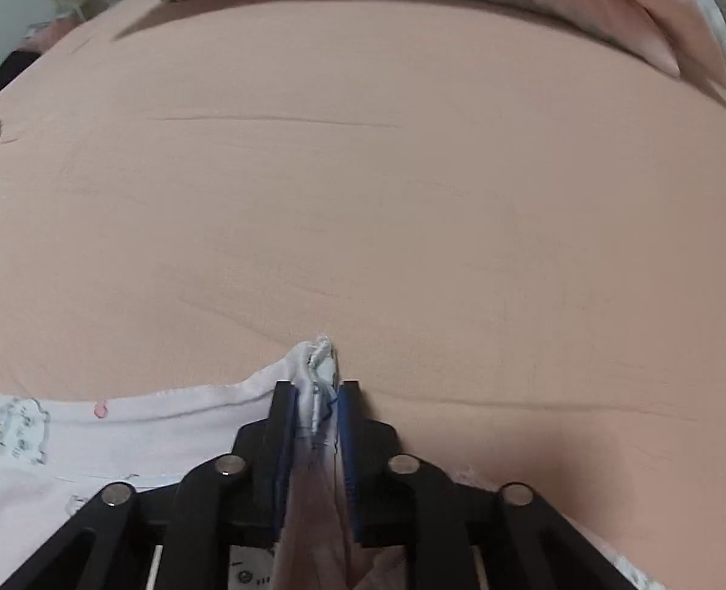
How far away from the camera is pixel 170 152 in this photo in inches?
8.08

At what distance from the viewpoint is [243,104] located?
224mm

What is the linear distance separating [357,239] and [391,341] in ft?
0.159

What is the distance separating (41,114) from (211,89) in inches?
11.85

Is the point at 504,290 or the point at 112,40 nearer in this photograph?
the point at 504,290

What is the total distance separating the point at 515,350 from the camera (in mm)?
128

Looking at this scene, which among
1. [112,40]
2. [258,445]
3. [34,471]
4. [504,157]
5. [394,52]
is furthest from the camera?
[112,40]

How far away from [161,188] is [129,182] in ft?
0.107

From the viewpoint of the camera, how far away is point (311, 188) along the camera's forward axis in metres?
0.175

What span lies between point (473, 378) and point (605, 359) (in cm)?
5.7

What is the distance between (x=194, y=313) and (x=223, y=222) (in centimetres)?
4.9

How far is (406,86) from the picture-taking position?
0.722 ft

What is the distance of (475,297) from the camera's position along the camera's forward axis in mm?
140

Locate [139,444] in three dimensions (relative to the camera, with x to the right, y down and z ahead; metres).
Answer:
(-0.081, 0.056, 0.113)

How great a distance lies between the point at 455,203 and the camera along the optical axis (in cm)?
16.4

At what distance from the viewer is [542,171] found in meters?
0.173

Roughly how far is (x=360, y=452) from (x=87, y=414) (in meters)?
0.120

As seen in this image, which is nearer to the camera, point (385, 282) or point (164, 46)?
point (385, 282)

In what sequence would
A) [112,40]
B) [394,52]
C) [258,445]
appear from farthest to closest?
[112,40]
[394,52]
[258,445]

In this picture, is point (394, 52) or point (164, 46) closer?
point (394, 52)

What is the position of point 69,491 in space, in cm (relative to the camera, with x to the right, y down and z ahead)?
(-11.4, 8.0, 9.9)

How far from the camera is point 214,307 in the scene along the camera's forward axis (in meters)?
0.145

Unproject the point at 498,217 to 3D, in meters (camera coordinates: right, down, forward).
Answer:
(0.062, -0.034, 0.159)
